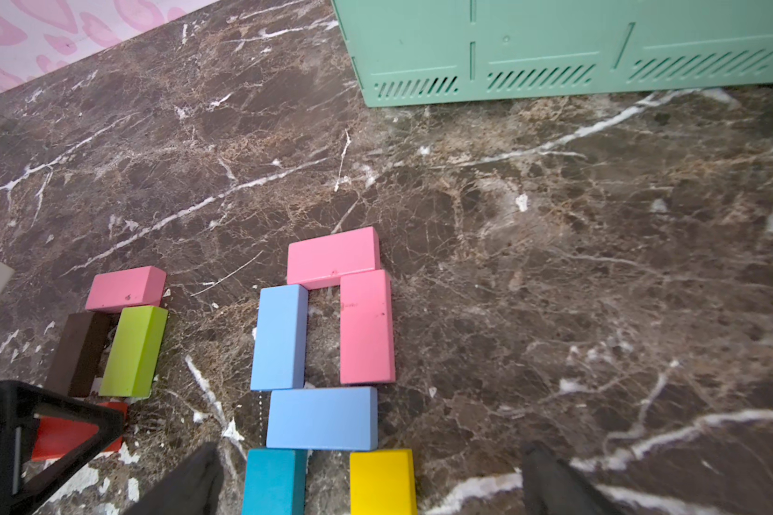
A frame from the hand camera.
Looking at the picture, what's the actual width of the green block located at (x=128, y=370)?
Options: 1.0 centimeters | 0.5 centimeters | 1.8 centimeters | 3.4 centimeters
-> 3.4 centimeters
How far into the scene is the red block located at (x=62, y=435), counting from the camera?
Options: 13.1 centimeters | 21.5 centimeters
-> 21.5 centimeters
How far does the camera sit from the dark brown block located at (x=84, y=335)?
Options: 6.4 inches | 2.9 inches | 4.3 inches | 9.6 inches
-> 9.6 inches
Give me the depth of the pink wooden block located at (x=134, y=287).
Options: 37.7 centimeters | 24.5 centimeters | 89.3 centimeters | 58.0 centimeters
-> 24.5 centimeters
